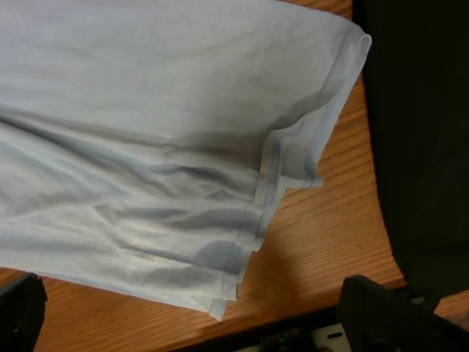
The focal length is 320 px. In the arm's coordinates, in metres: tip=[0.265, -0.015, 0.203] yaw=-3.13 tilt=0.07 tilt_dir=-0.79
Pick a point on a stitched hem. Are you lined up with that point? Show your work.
Stitched hem: at (269, 195)
Where the gripper would land: (204, 127)
Error right in the picture: about 0.065 m
Error up in the picture: about -0.065 m
Picture right, in the arm's axes = (cos(yaw), sin(yaw)) = (cos(-3.13), sin(-3.13)) = (-1.000, -0.012)
Picture up, in the arm's axes = (-sin(yaw), cos(yaw)) = (0.012, -1.000)
Move = error right * picture right + error up * picture up = 0.065 * (-1.000, -0.012) + (-0.065) * (0.012, -1.000) = (-0.066, 0.064) m
New position = tip + move = (0.265, -0.015) + (-0.066, 0.064) = (0.199, 0.049) m
Length of the move = sqrt((-0.066)^2 + 0.064^2) = 0.092 m
Lined up (within 0.02 m)? 0.092 >= 0.02, so no
